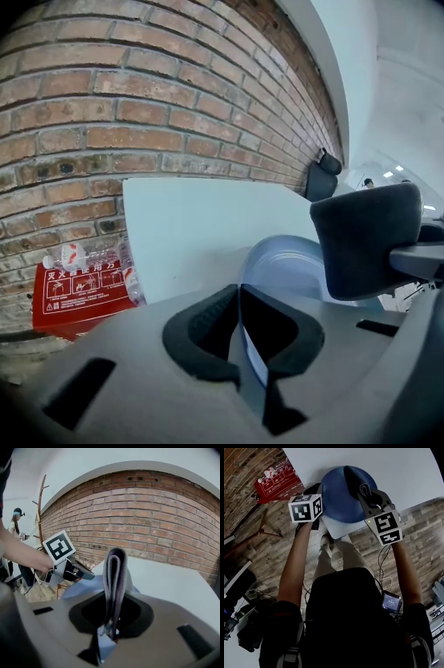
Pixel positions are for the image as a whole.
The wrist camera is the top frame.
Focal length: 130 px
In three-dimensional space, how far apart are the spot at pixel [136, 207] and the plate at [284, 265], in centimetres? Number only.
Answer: 26.2
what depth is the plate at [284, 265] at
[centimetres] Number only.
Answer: 17.3
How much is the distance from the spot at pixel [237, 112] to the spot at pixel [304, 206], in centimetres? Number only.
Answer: 48.1
